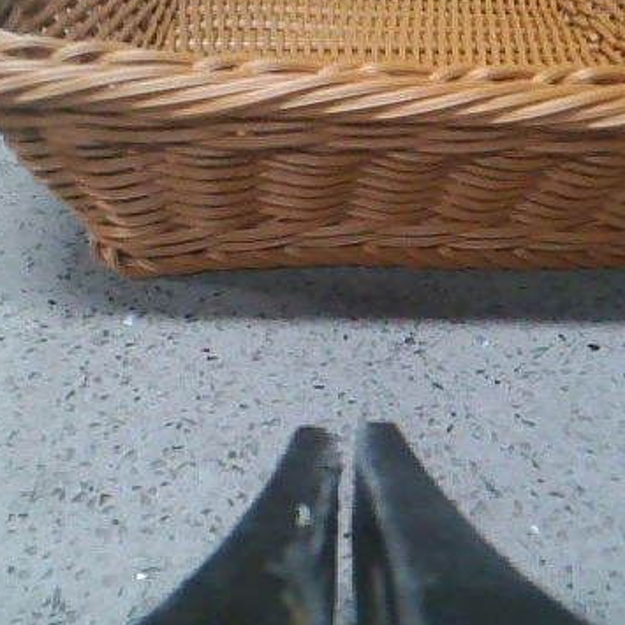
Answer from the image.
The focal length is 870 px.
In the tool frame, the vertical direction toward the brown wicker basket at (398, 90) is up.
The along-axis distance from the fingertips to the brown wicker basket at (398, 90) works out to 7.3 centimetres.
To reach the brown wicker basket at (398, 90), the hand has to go right.
